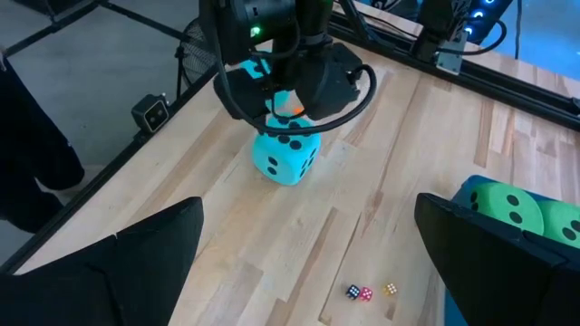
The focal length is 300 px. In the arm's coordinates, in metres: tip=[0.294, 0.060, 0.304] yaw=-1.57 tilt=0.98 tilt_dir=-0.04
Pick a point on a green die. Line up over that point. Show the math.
Green die: pixel (502, 202)
Going straight down, the gripper lands at: (281, 322)
Gap right in the picture ~ 0.296 m
Gap up in the picture ~ 0.138 m
Picture right, in the arm's axes = (cos(yaw), sin(yaw)) = (cos(-1.57), sin(-1.57)) = (0.001, -1.000)
Picture up, in the arm's axes = (-sin(yaw), cos(yaw)) = (1.000, 0.001)
Move = gap right * picture right + gap up * picture up = 0.296 * (0.001, -1.000) + 0.138 * (1.000, 0.001) = (0.138, -0.296) m
Goal = tip + move = (0.294, 0.060) + (0.138, -0.296) = (0.432, -0.236) m
Length of the move = sqrt(0.138**2 + (-0.296)**2) = 0.327 m
Lined up before moving (within 0.02 m)? 0.327 >= 0.02, so no
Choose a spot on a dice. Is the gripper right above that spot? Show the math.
Dice: pixel (353, 291)
Going straight down, the gripper lands at: (281, 322)
Gap right in the picture ~ 0.094 m
Gap up in the picture ~ 0.037 m
Picture right, in the arm's axes = (cos(yaw), sin(yaw)) = (cos(-1.57), sin(-1.57)) = (0.001, -1.000)
Picture up, in the arm's axes = (-sin(yaw), cos(yaw)) = (1.000, 0.001)
Move = gap right * picture right + gap up * picture up = 0.094 * (0.001, -1.000) + 0.037 * (1.000, 0.001) = (0.037, -0.094) m
Goal = tip + move = (0.294, 0.060) + (0.037, -0.094) = (0.331, -0.034) m
Length of the move = sqrt(0.037**2 + (-0.094)**2) = 0.101 m
Lined up (within 0.02 m)? 0.101 >= 0.02, so no
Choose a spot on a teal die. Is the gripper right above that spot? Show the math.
Teal die: pixel (285, 154)
Going straight down, the gripper lands at: (281, 322)
Gap right in the picture ~ -0.002 m
Gap up in the picture ~ 0.195 m
Picture right, in the arm's axes = (cos(yaw), sin(yaw)) = (cos(-1.57), sin(-1.57)) = (0.001, -1.000)
Picture up, in the arm's axes = (-sin(yaw), cos(yaw)) = (1.000, 0.001)
Move = gap right * picture right + gap up * picture up = -0.002 * (0.001, -1.000) + 0.195 * (1.000, 0.001) = (0.195, 0.002) m
Goal = tip + move = (0.294, 0.060) + (0.195, 0.002) = (0.489, 0.062) m
Length of the move = sqrt(0.195**2 + 0.002**2) = 0.195 m
Lined up (within 0.02 m)? 0.195 >= 0.02, so no
